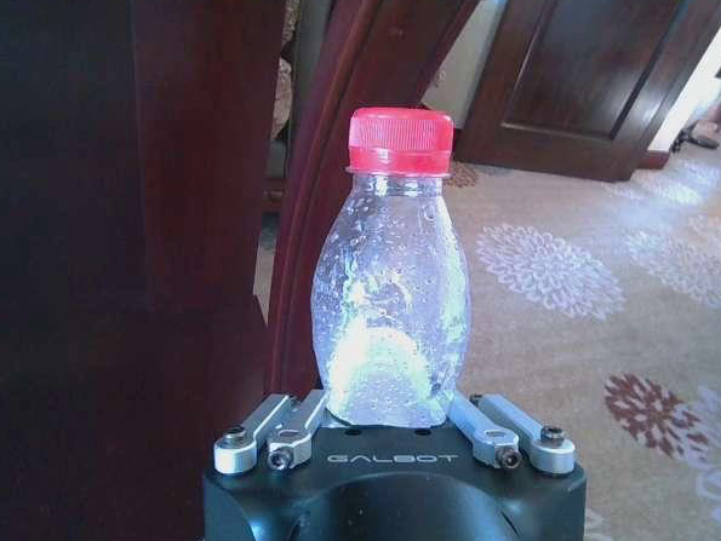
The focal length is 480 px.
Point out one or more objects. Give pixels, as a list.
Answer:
- red cap (400, 143)
- bottle (392, 304)

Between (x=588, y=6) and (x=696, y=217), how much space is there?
3.189ft

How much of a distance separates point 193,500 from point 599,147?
197.1cm

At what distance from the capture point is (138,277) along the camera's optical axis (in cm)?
75.6

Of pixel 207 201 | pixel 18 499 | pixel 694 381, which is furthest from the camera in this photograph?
pixel 694 381

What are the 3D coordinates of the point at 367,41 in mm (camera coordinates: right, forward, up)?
(4, 273, 132)

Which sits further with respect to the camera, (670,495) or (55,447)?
(670,495)

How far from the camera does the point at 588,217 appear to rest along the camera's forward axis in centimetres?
169.8

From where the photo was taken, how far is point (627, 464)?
0.851 metres

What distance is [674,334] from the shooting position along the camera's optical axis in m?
1.225

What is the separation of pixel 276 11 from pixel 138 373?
541mm

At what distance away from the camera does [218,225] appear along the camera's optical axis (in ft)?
2.478

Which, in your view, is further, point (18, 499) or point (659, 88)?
point (659, 88)

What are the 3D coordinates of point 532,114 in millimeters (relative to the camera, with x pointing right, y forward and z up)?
(658, 1827, 599)

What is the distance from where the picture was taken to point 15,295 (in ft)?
2.285

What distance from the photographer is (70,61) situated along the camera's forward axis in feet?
1.843

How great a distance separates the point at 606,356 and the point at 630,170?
51.94 inches

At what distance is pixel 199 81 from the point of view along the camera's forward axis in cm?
62.2
